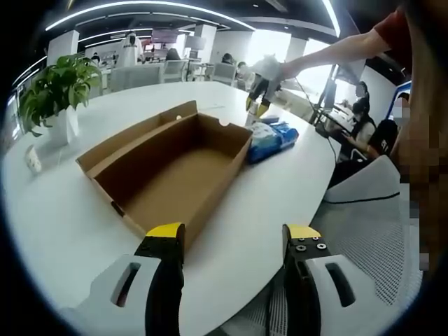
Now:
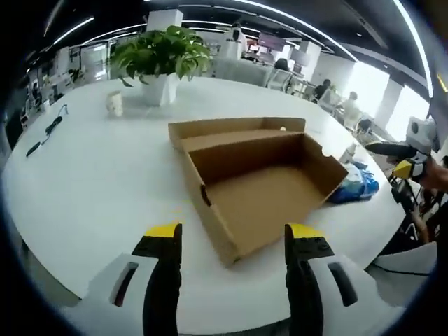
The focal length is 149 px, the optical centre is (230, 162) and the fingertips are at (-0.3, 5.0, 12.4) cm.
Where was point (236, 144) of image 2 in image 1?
[134, 150]
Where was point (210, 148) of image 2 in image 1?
[111, 165]
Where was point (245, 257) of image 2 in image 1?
[186, 249]
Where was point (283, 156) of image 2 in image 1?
[185, 142]
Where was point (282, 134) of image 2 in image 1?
[176, 122]
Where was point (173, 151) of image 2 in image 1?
[90, 182]
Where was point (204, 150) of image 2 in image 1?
[107, 169]
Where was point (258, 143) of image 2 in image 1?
[154, 141]
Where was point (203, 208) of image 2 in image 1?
[125, 222]
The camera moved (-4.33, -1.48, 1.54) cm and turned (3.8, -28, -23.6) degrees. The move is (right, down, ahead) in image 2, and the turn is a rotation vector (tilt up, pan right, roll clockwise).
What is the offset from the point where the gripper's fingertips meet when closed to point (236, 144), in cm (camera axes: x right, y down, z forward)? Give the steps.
Same point in image 1: (134, 150)
Lens distortion: too large to triangulate
Depth by eye ≈ 24.7 cm
Right of the camera = (x - centre x) · depth / focal length = (236 - 230) · 24.7 / 149 = 1.0 cm
Down from the camera = (y - centre y) · depth / focal length = (144 - 162) · 24.7 / 149 = -3.0 cm
Offset = (right, down, depth) - fingertips = (1.0, -3.0, 24.7) - (-0.3, 5.0, 12.4) = (1.3, -8.0, 12.3) cm
Between the fingers? no
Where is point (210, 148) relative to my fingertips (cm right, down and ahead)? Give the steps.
Same point in image 1: (111, 165)
Lens distortion: too large to triangulate
Depth by eye ≈ 22.2 cm
Right of the camera = (x - centre x) · depth / focal length = (210 - 230) · 22.2 / 149 = -3.0 cm
Down from the camera = (y - centre y) · depth / focal length = (148 - 162) · 22.2 / 149 = -2.1 cm
Offset = (right, down, depth) - fingertips = (-3.0, -2.1, 22.2) - (-0.3, 5.0, 12.4) = (-2.7, -7.1, 9.8) cm
Between the fingers? no
